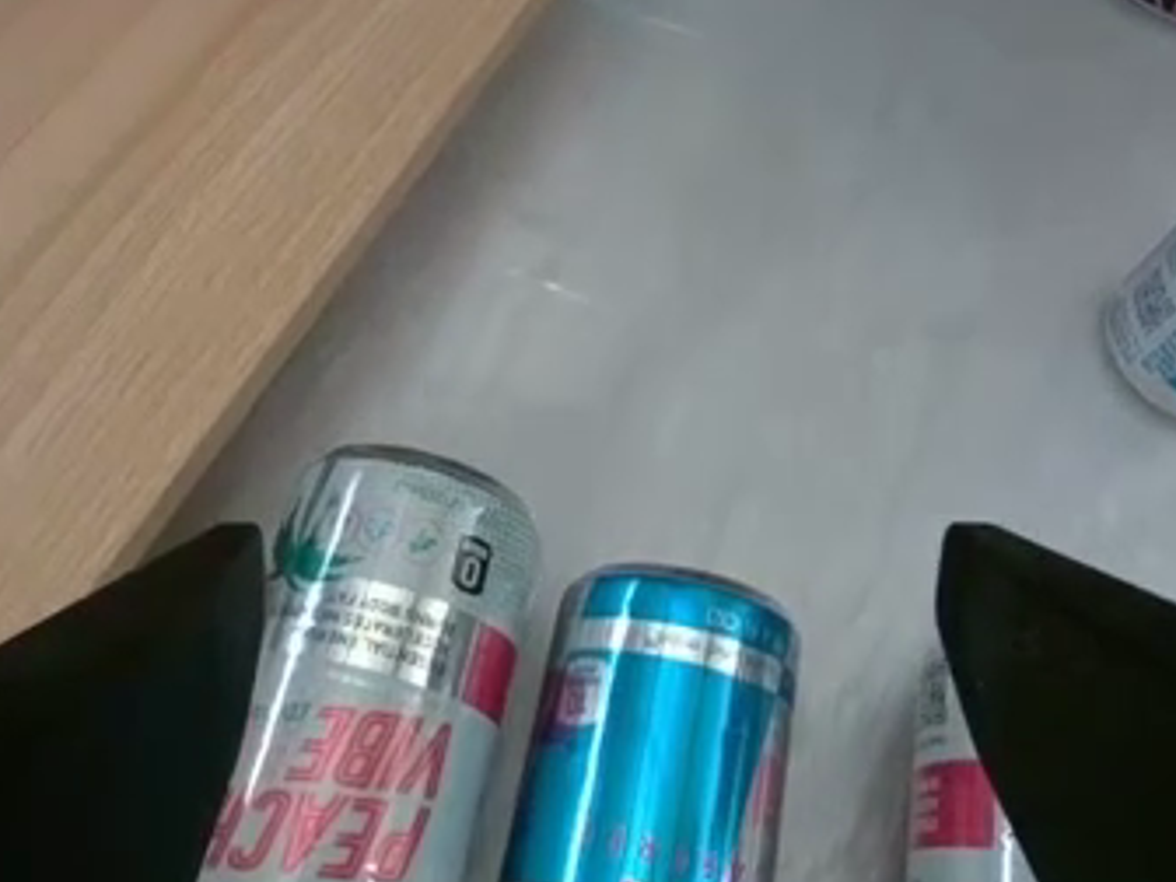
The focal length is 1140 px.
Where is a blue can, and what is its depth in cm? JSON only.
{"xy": [638, 785], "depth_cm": 20.9}
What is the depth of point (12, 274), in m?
0.257
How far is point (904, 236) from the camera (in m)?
0.335
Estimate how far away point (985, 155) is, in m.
0.351
